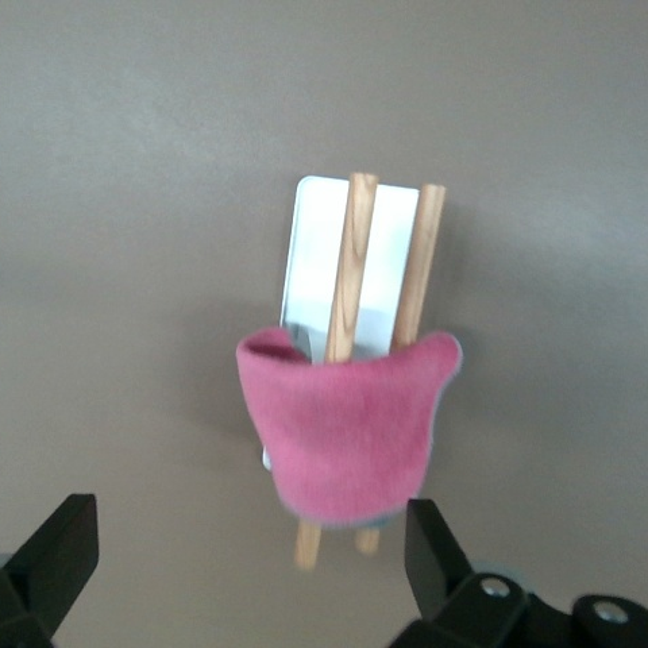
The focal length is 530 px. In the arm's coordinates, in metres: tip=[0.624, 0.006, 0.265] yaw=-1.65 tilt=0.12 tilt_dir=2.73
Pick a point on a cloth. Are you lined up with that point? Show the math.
Cloth: pixel (350, 432)
Going straight down, the gripper lands at: (278, 386)
Error right in the picture ≈ 0.041 m
Error up in the picture ≈ -0.026 m
Picture right, in the arm's axes = (cos(yaw), sin(yaw)) = (cos(-1.65), sin(-1.65)) = (-0.079, -0.997)
Picture up, in the arm's axes = (-sin(yaw), cos(yaw)) = (0.997, -0.079)
Move = error right * picture right + error up * picture up = 0.041 * (-0.079, -0.997) + (-0.026) * (0.997, -0.079) = (-0.029, -0.039) m
Target = tip + move = (0.624, 0.006) + (-0.029, -0.039) = (0.595, -0.033) m
Length of the move = sqrt((-0.029)^2 + (-0.039)^2) = 0.049 m
Lined up (within 0.02 m)? 0.049 >= 0.02, so no
